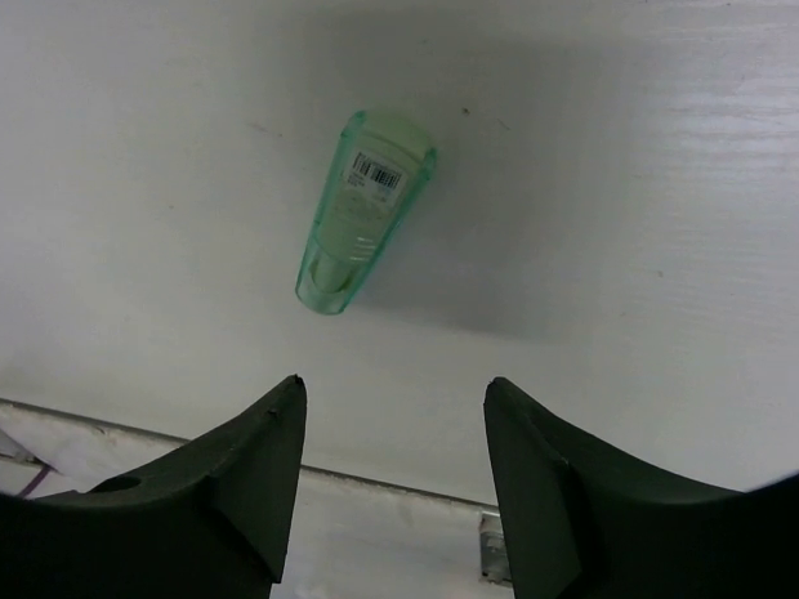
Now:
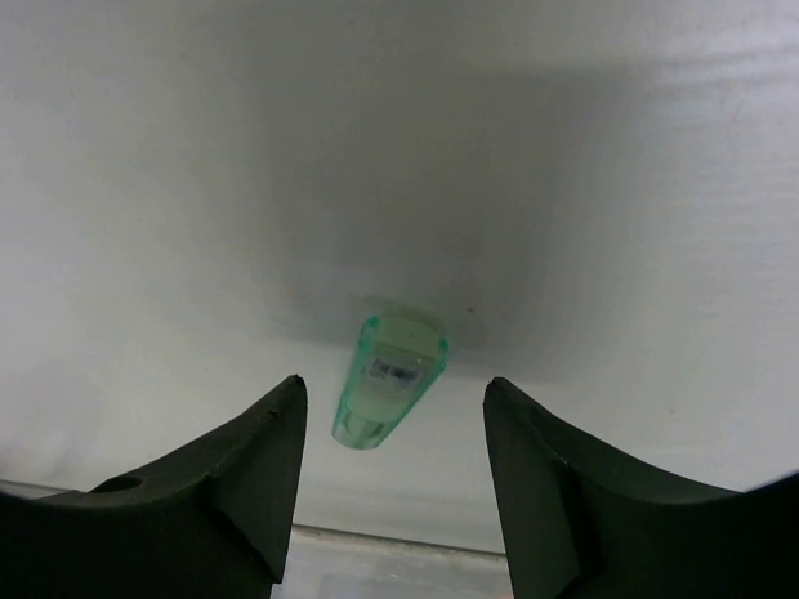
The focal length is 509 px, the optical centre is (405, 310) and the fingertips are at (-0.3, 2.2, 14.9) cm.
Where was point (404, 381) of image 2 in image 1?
[383, 191]
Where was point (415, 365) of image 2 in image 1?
[399, 164]
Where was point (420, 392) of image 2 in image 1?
[400, 212]
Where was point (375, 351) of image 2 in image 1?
[358, 143]
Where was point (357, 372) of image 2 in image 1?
[334, 182]
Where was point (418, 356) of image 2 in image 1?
[403, 151]
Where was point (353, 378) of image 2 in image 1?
[329, 191]
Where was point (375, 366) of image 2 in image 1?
[355, 166]
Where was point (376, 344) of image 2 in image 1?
[360, 135]
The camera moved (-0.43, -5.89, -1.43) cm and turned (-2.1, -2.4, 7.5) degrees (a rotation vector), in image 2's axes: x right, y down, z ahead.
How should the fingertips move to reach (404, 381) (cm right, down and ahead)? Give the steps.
Match in image 1: (383, 191)
Lens distortion: small
With the camera's turn undone = (383, 191) rotated by (2.1, 2.4, -7.5) degrees = (387, 174)
Parallax in y = 174 - 381 = -207 px
Pixels from centre = 174 - 310 = -136 px
Depth = (focal length × move down - pixels from centre × move ahead) / parallax = (509 × (-5.89) - (-136) × (-1.43)) / (-207) = (-2998.01 - 194.48) / (-207) = -3192.49 / (-207) = 15.4 cm
Right of the camera = (x - centre x) × depth / focal length = (404 - 405) × 15.4 / 509 = 0.0 cm
Down from the camera = (y - centre y) × depth / focal length = (381 - 310) × 15.4 / 509 = 2.1 cm
Offset = (right, down, depth) - fingertips = (0.0, 2.1, 15.4) - (-0.3, 2.2, 14.9) = (0.3, -0.1, 0.5) cm
Would closing now pinch that exact spot? yes
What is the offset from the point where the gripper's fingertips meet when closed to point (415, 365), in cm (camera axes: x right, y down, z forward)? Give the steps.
Match in image 1: (399, 164)
Lens distortion: small
With the camera's turn undone = (399, 164) rotated by (2.1, 2.4, -7.5) degrees = (400, 144)
Parallax in y = 144 - 365 = -221 px
Pixels from centre = 144 - 310 = -166 px
Depth = (focal length × move down - pixels from centre × move ahead) / parallax = (509 × (-5.89) - (-166) × (-1.43)) / (-221) = (-2998.01 - 237.38) / (-221) = -3235.39 / (-221) = 14.6 cm
Right of the camera = (x - centre x) × depth / focal length = (415 - 405) × 14.6 / 509 = 0.3 cm
Down from the camera = (y - centre y) × depth / focal length = (365 - 310) × 14.6 / 509 = 1.6 cm
Offset = (right, down, depth) - fingertips = (0.3, 1.6, 14.6) - (-0.3, 2.2, 14.9) = (0.6, -0.6, -0.3) cm
Would closing now pinch that exact spot? yes
